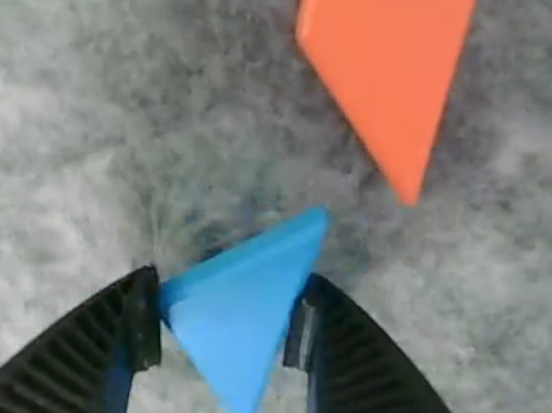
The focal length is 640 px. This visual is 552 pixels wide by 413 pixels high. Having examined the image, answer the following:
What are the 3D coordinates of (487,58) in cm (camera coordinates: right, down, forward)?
(3.6, -2.5, 11.2)

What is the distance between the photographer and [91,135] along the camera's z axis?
116 millimetres

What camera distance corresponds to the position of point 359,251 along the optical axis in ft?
0.416

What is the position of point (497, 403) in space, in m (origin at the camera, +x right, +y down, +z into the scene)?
(0.047, 0.042, 0.142)

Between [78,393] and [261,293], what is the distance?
0.037 metres

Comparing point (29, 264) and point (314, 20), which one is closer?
point (314, 20)

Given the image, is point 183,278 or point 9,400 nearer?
point 9,400

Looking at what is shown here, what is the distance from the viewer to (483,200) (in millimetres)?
123

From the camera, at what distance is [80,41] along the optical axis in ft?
0.356

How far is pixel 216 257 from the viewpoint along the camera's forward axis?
0.382 ft

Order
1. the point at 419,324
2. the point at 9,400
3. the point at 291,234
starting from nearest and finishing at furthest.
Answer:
the point at 9,400, the point at 291,234, the point at 419,324

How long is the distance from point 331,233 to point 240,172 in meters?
0.022

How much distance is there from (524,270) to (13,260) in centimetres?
10.1

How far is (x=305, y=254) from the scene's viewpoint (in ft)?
0.367

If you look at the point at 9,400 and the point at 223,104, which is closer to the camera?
the point at 9,400

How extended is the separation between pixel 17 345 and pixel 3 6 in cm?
7.2

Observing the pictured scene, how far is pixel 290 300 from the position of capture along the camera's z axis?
0.377 feet

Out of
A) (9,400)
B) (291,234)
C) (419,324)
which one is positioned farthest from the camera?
(419,324)

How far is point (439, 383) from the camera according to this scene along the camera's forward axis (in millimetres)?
140

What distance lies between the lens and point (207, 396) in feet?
0.465

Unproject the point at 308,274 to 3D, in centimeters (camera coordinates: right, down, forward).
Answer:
(0.6, 1.2, 11.5)

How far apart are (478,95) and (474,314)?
45mm

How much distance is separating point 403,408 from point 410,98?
4.8cm
